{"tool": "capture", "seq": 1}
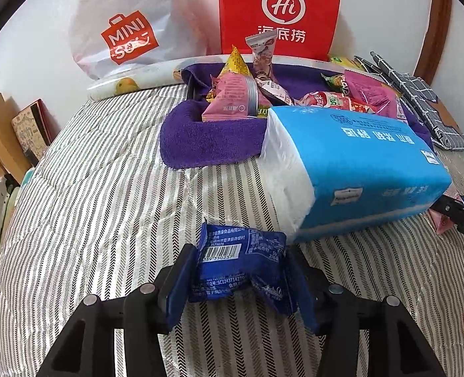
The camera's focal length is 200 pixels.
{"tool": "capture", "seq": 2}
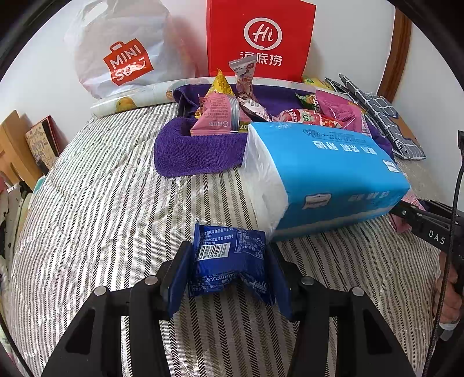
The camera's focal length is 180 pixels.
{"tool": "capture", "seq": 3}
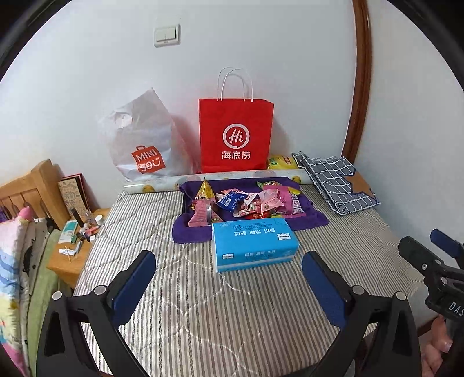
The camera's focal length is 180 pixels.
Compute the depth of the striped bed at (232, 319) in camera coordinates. 0.240 m
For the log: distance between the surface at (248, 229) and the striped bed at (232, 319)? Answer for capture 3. 0.167 m
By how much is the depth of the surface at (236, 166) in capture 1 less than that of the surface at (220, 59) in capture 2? 0.115 m
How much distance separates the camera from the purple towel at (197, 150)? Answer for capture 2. 0.155 m
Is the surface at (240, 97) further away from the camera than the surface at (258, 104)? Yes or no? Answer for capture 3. Yes
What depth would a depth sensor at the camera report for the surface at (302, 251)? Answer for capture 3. 0.359 m
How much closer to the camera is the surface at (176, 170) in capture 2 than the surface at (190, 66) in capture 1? 0.098 m
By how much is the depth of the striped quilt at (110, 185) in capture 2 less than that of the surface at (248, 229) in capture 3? 0.169 m
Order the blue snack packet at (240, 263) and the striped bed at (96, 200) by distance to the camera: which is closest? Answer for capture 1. The blue snack packet
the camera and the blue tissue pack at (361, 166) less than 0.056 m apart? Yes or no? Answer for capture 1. No
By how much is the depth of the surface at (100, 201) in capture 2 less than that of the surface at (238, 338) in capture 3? 0.066 m
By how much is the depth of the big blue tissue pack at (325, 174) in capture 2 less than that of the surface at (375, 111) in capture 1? 0.103 m
